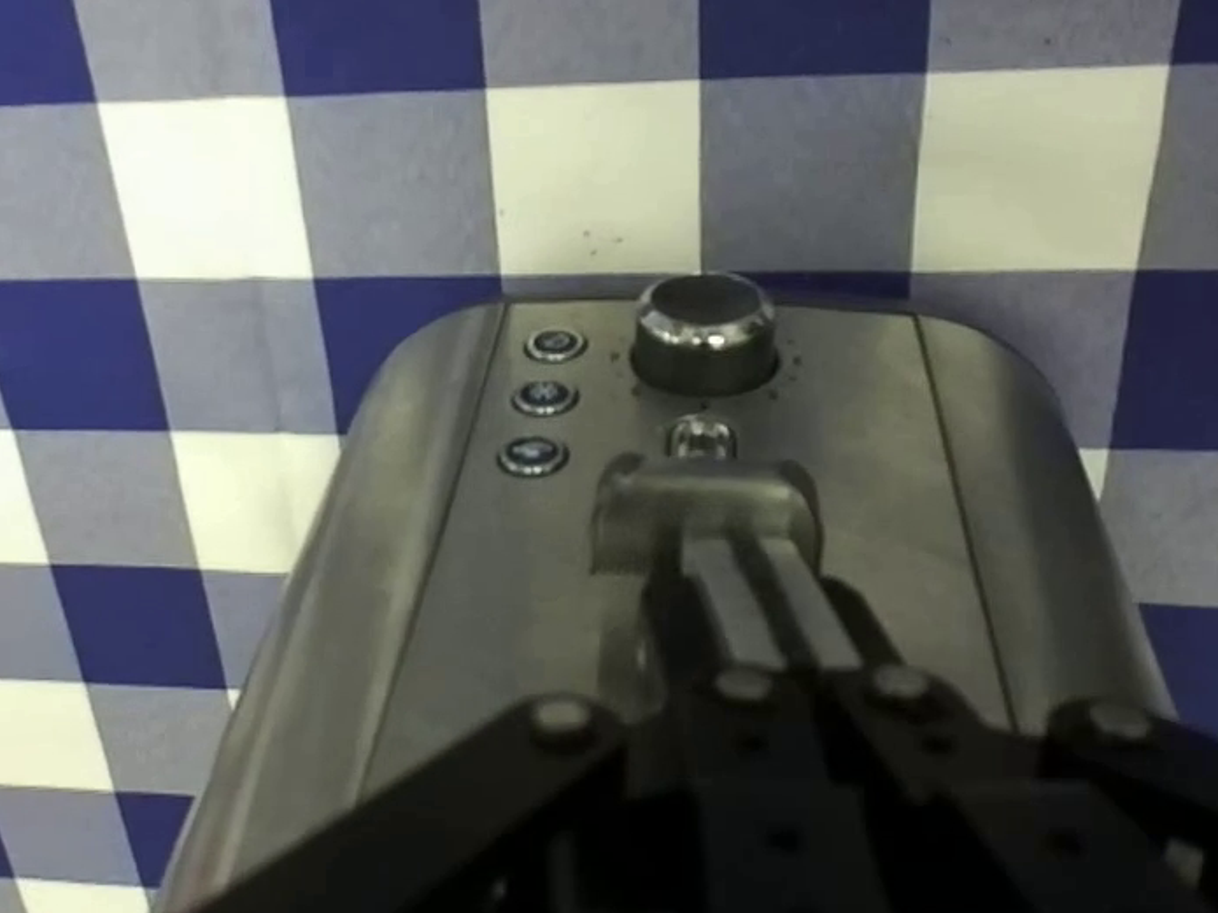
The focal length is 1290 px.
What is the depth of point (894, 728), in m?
0.123
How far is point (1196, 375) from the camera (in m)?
0.264
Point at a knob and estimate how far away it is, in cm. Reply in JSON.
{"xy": [707, 354], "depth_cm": 21.8}
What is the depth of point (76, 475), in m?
0.332
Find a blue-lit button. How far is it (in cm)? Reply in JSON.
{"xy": [537, 454], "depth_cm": 21.2}
